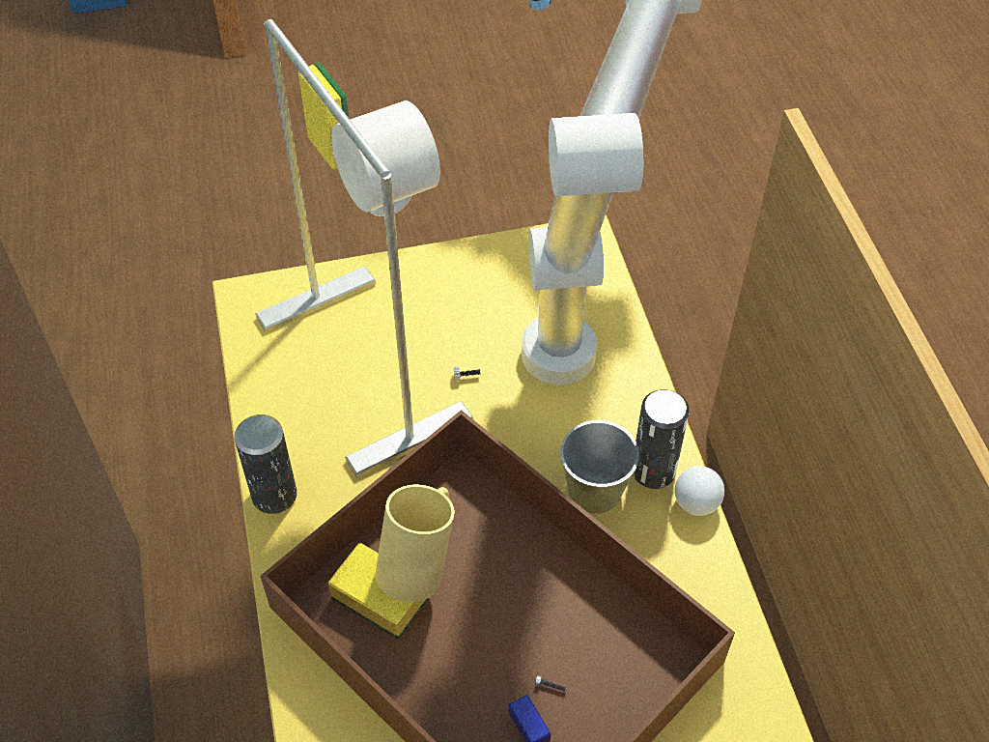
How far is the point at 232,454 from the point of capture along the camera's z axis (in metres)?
2.296

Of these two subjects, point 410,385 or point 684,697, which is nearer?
point 684,697

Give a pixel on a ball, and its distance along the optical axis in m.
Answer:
(699, 491), 1.443 m

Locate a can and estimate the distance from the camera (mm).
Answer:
(266,463), 1395 mm

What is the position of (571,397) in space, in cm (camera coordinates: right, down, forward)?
(9.5, 3.3, 158.4)

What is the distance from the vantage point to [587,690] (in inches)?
53.29

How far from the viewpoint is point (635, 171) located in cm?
115.9

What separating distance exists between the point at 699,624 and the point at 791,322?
61.4cm

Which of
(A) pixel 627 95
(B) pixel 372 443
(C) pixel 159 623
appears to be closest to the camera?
(A) pixel 627 95

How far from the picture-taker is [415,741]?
1287 mm

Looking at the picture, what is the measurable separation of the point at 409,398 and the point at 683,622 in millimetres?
395

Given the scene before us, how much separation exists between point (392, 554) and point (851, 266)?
690 mm

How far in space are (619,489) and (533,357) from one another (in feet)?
0.737

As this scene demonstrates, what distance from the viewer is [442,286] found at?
1.692 m

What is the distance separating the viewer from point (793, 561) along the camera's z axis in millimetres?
1999

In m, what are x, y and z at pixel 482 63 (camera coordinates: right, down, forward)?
(-0.028, -0.706, 2.934)

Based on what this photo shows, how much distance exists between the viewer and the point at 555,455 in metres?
1.533

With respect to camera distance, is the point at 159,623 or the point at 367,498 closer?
the point at 367,498

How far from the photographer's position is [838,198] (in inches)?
63.43
